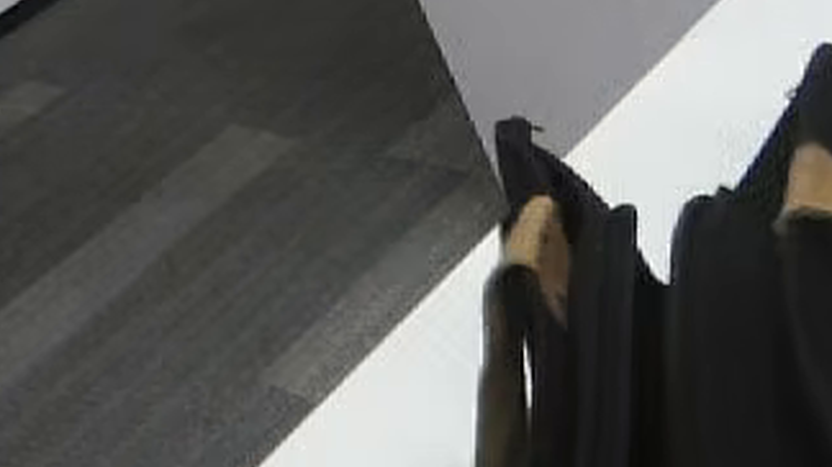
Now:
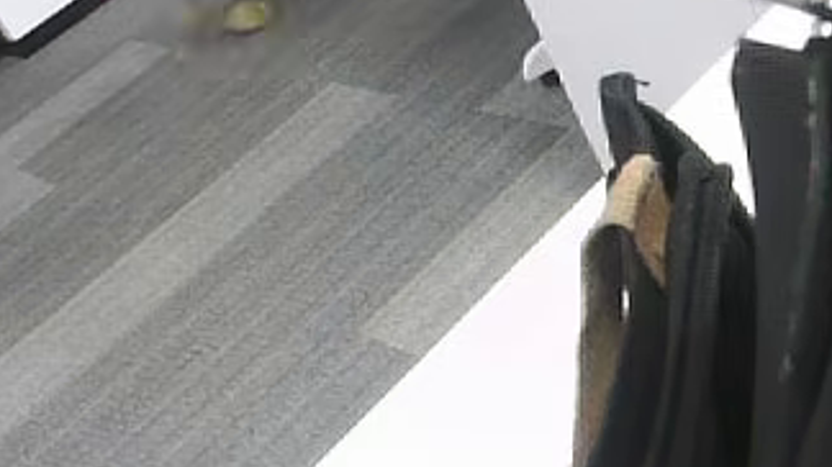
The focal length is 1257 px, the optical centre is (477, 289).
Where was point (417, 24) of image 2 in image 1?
[319, 68]
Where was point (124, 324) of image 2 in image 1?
[14, 372]
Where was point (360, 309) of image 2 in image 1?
[261, 354]
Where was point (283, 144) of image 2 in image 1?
[182, 188]
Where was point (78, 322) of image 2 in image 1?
out of view
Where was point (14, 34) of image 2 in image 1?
out of view
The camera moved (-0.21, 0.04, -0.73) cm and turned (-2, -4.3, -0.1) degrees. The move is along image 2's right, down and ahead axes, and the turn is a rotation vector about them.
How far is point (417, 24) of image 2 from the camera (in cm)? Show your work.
In image 1: (319, 68)
Lens distortion: small
Corrected for the turn = (319, 68) rotated by (2, 4.3, 0.1) degrees = (414, 24)
Shift in x = 414 - 417 = -3 px, too small to triangulate
Depth by eye ≈ 238.5 cm
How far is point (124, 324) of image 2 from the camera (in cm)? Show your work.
In image 1: (14, 372)
Lens distortion: small
Corrected for the turn = (14, 372) rotated by (2, 4.3, 0.1) degrees = (119, 326)
Shift in x = 119 - 124 = -5 px, too small to triangulate
Depth by eye ≈ 200.9 cm
